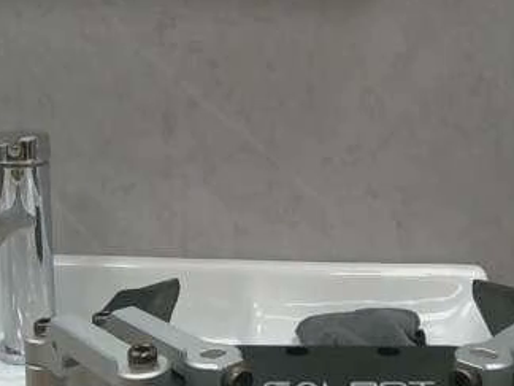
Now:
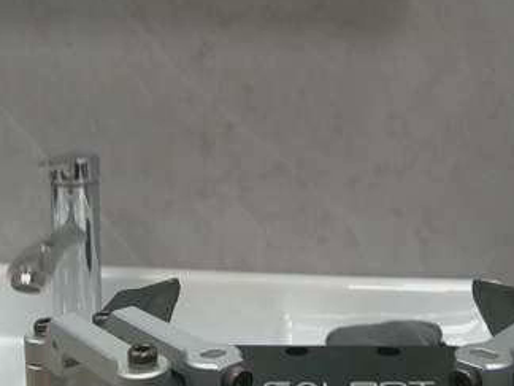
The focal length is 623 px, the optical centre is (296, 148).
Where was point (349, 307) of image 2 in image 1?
[322, 295]
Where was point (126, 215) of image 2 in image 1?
[82, 199]
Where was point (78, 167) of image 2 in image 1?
[25, 146]
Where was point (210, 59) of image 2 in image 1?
[171, 31]
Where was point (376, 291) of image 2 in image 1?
[351, 277]
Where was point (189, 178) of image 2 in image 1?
[150, 159]
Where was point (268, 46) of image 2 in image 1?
[234, 17]
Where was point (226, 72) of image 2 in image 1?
[188, 45]
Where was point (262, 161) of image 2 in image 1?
[228, 140]
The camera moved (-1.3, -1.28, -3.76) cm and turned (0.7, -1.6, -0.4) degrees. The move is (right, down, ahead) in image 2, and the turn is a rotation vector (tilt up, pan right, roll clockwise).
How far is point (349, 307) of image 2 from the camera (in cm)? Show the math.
Match in image 1: (322, 295)
Lens distortion: small
With the camera's turn undone = (322, 295) rotated by (-0.7, 1.6, 0.4) degrees = (338, 304)
Shift in x = 338 - 349 = -11 px
Pixels from centre = 338 - 296 = 42 px
Depth = (focal length * move right - pixels from centre * move ahead) / shift = (623 * (-1.3) - 42 * (-3.76)) / (-11) = (-809.9 - (-157.92)) / (-11) = -651.98 / (-11) = 59.3 cm
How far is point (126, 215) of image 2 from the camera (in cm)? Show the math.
Match in image 1: (82, 199)
Lens distortion: small
With the camera's turn undone = (82, 199) rotated by (-0.7, 1.6, 0.4) degrees = (101, 205)
Shift in x = 101 - 126 = -25 px
Pixels from centre = 101 - 296 = -195 px
Depth = (focal length * move right - pixels from centre * move ahead) / shift = (623 * (-1.3) - (-195) * (-3.76)) / (-25) = (-809.9 - 733.2) / (-25) = -1543.1 / (-25) = 61.7 cm
